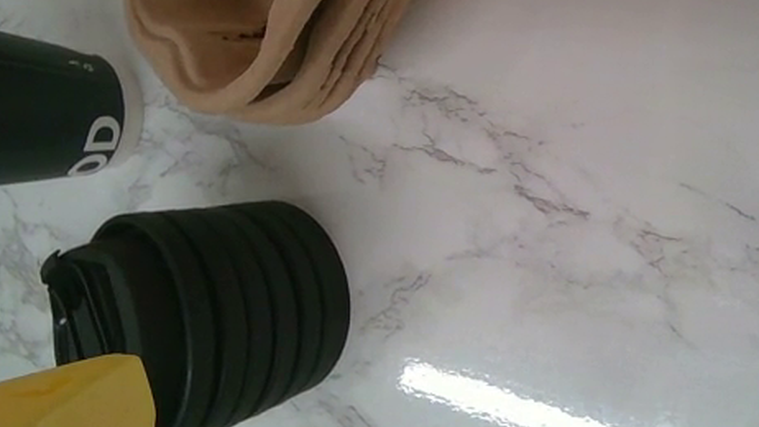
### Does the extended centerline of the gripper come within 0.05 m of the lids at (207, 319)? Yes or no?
No

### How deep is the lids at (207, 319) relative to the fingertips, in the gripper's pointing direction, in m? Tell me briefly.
Around 0.107 m to go.

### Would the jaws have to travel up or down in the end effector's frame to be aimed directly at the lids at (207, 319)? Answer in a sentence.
The gripper should go down.

